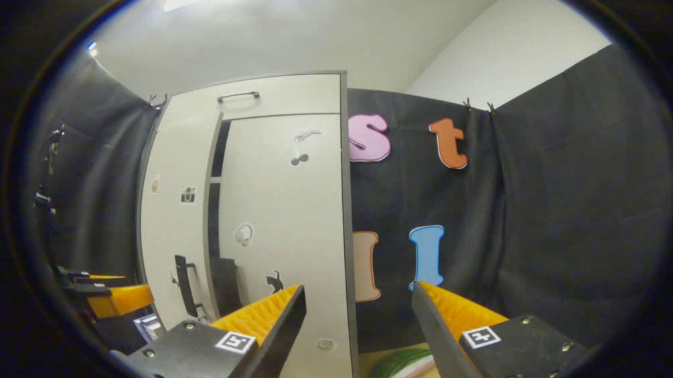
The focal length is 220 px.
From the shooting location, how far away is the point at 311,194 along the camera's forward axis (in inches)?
16.37

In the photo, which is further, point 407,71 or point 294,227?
point 407,71

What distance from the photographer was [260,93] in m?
0.456

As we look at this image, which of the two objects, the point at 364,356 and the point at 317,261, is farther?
the point at 364,356

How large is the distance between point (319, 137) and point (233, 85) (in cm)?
30.6

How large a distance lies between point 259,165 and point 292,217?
0.460ft

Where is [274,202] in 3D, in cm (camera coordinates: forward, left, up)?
(40.8, 12.4, -2.9)

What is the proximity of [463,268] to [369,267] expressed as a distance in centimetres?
42.7

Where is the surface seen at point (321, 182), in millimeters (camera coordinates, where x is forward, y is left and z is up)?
(421, 31, 14)

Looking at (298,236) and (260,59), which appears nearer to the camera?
(298,236)

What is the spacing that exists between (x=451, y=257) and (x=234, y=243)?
0.824 metres

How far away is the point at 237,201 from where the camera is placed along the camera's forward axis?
0.403m

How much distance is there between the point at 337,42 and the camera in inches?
52.26

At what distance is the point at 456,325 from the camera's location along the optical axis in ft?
0.242

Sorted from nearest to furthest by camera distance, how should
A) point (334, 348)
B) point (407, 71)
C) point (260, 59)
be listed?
1. point (334, 348)
2. point (260, 59)
3. point (407, 71)

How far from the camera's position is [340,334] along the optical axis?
35.4 cm

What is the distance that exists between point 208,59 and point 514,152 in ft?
7.450

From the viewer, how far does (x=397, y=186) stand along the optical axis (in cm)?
79.5

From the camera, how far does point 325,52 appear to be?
4.740 feet

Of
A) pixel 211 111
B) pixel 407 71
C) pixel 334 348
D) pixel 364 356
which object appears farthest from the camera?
pixel 407 71

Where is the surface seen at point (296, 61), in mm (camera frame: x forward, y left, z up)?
(1536, 375, 1258)

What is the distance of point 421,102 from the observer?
0.879 meters

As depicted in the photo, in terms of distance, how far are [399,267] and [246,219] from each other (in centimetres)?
62.9
